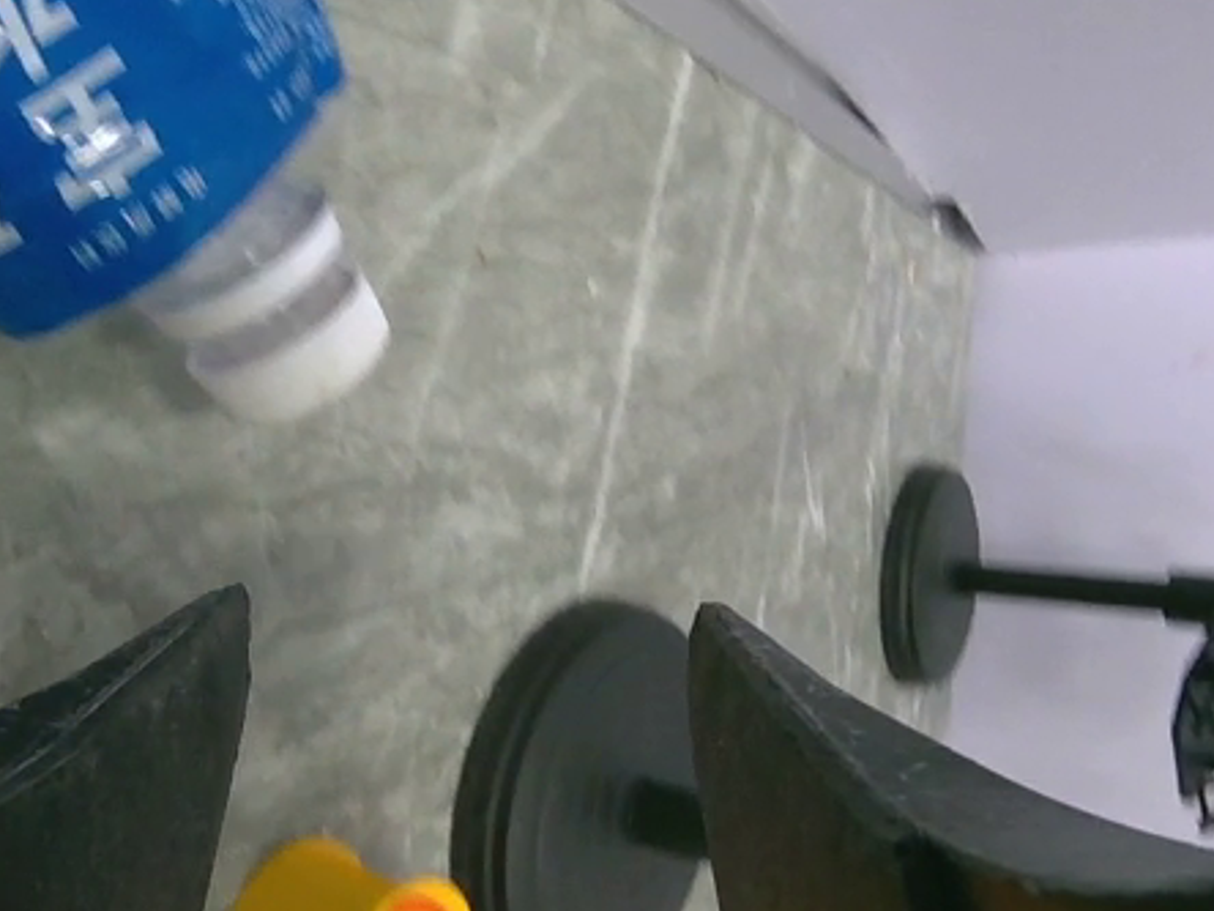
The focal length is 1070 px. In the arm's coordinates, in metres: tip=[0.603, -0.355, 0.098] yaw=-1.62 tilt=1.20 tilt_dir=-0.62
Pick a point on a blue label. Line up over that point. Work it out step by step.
Blue label: at (61, 94)
Where the gripper would land: (166, 592)
Error right in the picture ≈ -0.056 m
Error up in the picture ≈ 0.058 m
Picture right, in the arm's axes = (cos(yaw), sin(yaw)) = (cos(-1.62), sin(-1.62)) = (-0.049, -0.999)
Picture up, in the arm's axes = (-sin(yaw), cos(yaw)) = (0.999, -0.049)
Move = error right × picture right + error up × picture up = -0.056 × (-0.049, -0.999) + 0.058 × (0.999, -0.049) = (0.061, 0.053) m
New position = tip + move = (0.603, -0.355) + (0.061, 0.053) = (0.664, -0.302) m
Length of the move = √(0.061² + 0.053²) = 0.081 m
Already lined up (within 0.02 m)? 0.081 ≥ 0.02, so no
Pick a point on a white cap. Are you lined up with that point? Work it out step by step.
White cap: at (291, 332)
Where the gripper would land: (166, 592)
Error right in the picture ≈ -0.014 m (measured parallel to the ground, though from here the point appears right of the landing spot)
Error up in the picture ≈ 0.040 m
Picture right, in the arm's axes = (cos(yaw), sin(yaw)) = (cos(-1.62), sin(-1.62)) = (-0.049, -0.999)
Picture up, in the arm's axes = (-sin(yaw), cos(yaw)) = (0.999, -0.049)
Move = error right × picture right + error up × picture up = -0.014 × (-0.049, -0.999) + 0.040 × (0.999, -0.049) = (0.041, 0.012) m
New position = tip + move = (0.603, -0.355) + (0.041, 0.012) = (0.644, -0.343) m
Length of the move = √(0.041² + 0.012²) = 0.043 m
Lined up (within 0.02 m)? 0.043 ≥ 0.02, so no
